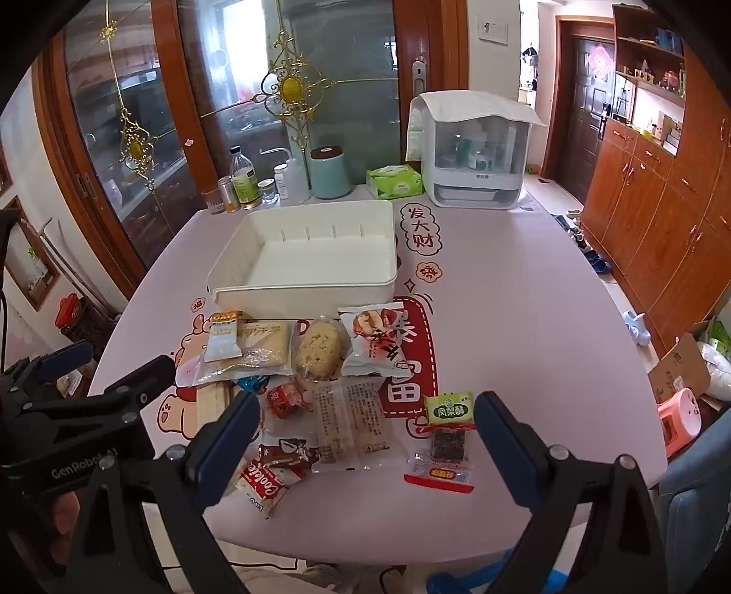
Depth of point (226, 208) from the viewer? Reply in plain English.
In this image, the depth of point (226, 208) is roughly 75.0cm.
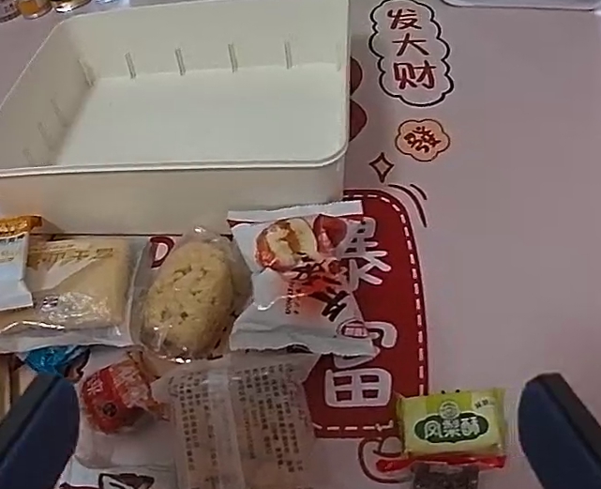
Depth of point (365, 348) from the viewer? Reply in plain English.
In this image, the depth of point (365, 348) is roughly 37.0cm.
